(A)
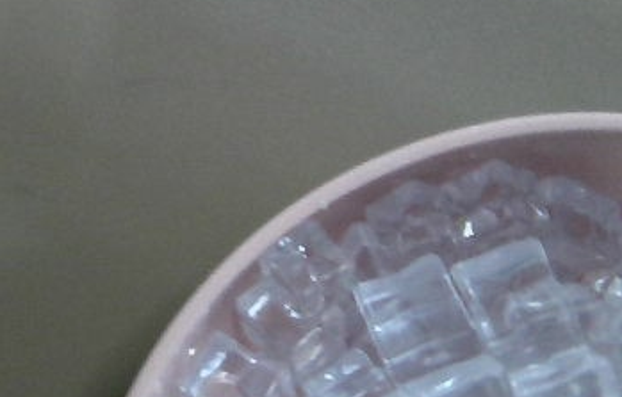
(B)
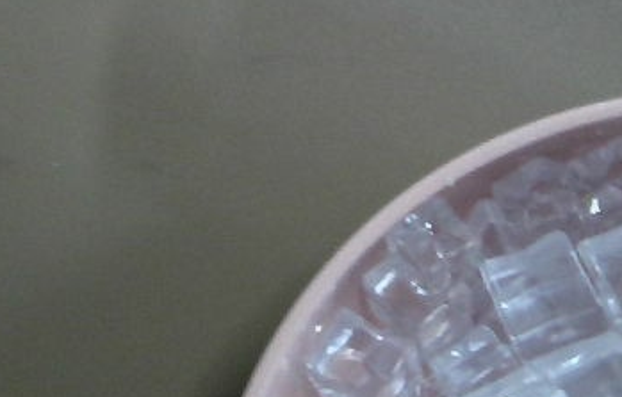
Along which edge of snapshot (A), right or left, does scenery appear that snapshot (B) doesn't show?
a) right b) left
a) right
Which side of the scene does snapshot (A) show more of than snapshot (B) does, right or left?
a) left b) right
b) right
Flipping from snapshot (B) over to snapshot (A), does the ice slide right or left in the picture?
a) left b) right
a) left
